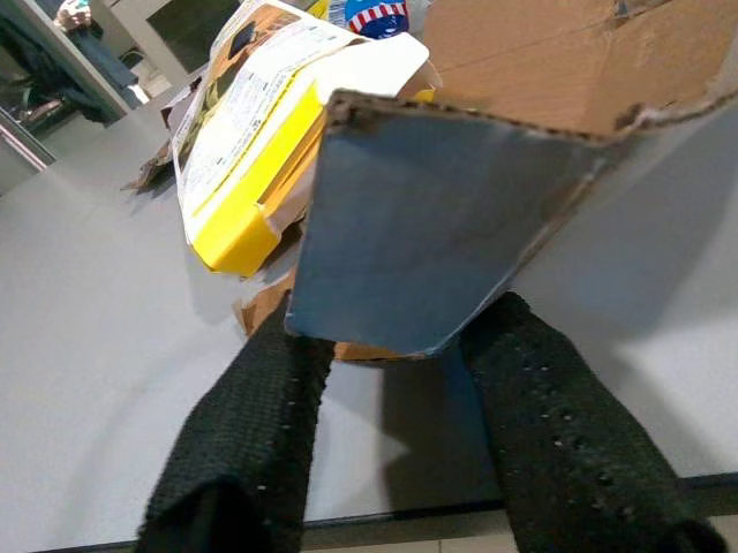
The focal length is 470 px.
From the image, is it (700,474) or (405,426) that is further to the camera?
(405,426)

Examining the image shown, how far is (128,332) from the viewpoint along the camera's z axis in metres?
0.188

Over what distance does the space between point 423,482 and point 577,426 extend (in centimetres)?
3.6

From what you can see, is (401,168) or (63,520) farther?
(63,520)

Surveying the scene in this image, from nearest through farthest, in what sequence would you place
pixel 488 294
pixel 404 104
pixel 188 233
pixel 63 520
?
pixel 404 104, pixel 488 294, pixel 63 520, pixel 188 233

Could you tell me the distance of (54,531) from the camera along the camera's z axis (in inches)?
5.02

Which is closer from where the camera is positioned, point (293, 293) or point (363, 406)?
point (293, 293)

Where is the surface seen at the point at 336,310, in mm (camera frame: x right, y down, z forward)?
(-5, 6, 74)

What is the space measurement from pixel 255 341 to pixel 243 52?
0.581 ft

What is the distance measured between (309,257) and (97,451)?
0.124 metres

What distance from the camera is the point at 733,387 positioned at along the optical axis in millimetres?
75

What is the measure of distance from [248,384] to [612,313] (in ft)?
0.224

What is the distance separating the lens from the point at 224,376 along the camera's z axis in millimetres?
74

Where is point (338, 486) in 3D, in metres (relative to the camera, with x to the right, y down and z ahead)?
(-0.006, 0.045, 0.097)

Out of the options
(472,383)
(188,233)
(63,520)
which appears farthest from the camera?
(188,233)

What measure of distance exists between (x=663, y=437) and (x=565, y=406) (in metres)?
0.019

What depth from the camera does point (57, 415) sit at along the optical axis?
0.560ft

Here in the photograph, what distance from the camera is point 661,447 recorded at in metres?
0.071

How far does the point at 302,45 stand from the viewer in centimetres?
18.0

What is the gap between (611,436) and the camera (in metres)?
0.063

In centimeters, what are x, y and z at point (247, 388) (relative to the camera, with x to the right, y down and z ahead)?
(-1.8, 1.7, 6.7)

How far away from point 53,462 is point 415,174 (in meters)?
0.163

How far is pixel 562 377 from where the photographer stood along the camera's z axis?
0.072 meters
